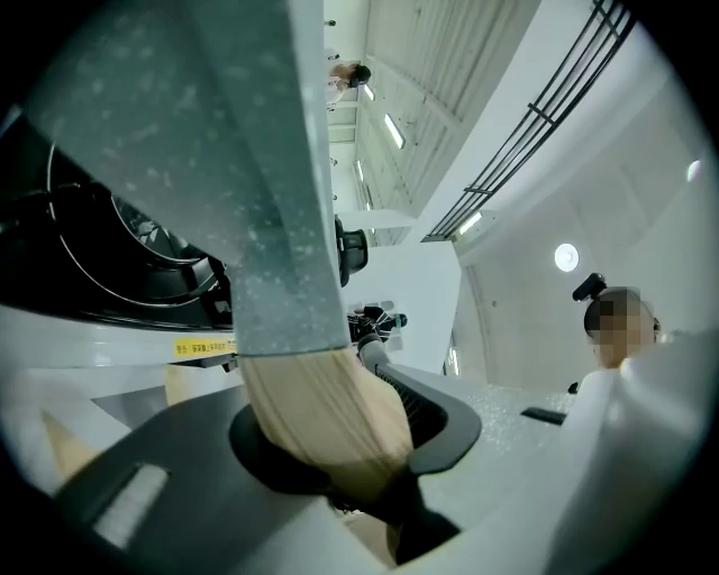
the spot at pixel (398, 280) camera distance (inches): 132.3
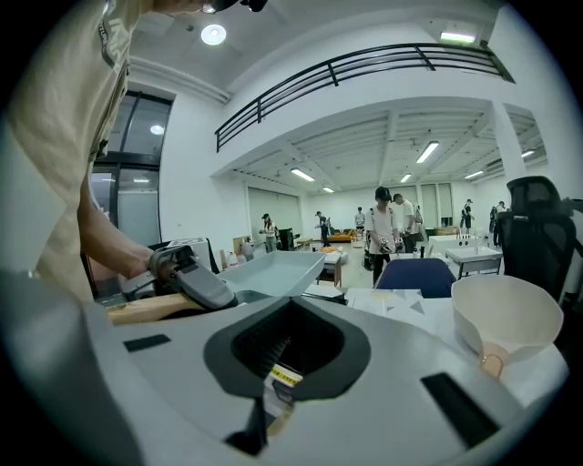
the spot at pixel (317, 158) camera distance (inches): 127.7
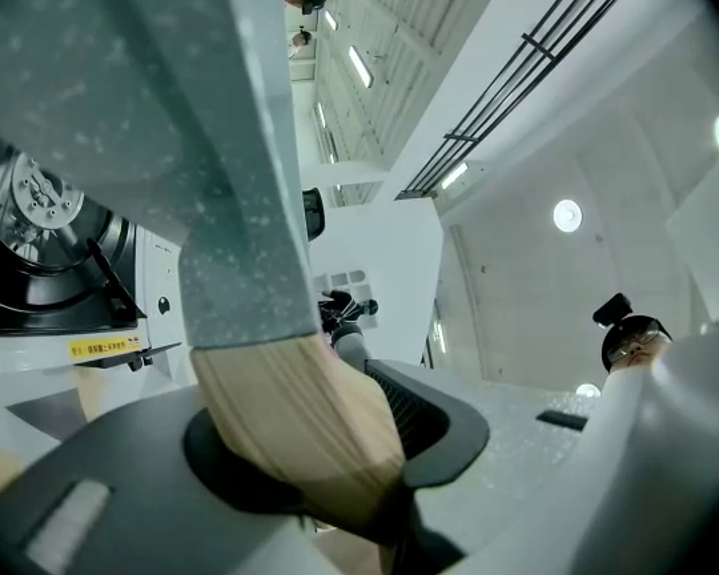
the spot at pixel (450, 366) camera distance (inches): 260.0
